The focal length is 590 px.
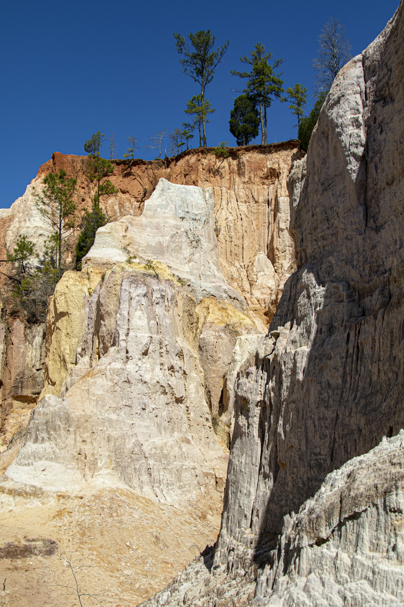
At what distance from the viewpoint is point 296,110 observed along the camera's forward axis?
35.2 meters

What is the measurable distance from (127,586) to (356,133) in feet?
32.5

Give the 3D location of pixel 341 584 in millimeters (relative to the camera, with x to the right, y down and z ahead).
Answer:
(1108, 2217, 4680)

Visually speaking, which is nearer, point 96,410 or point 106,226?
point 96,410

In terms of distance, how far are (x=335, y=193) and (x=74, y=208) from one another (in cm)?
2622

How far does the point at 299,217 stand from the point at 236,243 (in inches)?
887

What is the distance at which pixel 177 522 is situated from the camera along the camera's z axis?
15391 mm

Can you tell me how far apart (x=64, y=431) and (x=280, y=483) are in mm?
9705

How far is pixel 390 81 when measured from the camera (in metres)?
8.15

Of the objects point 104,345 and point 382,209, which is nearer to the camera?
point 382,209

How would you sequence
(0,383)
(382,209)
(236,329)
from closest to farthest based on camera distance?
(382,209), (236,329), (0,383)

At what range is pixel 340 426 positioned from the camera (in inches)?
281

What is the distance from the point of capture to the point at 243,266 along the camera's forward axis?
3200cm

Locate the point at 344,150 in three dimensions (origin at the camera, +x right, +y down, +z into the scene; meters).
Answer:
(2.09, -2.24, 8.66)

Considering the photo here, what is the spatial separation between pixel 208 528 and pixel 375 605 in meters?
12.0

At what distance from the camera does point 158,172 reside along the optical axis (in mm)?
37438

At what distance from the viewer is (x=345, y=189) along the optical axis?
28.5ft

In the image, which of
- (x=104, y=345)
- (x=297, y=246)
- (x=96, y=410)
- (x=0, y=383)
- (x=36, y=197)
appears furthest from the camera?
(x=36, y=197)

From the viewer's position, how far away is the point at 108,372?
17953mm

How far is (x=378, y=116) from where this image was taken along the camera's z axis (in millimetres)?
8250

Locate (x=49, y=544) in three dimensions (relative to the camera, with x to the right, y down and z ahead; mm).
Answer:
(-3348, 5267, 12945)

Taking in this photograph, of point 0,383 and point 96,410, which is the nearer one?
point 96,410

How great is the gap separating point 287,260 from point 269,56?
14.4m
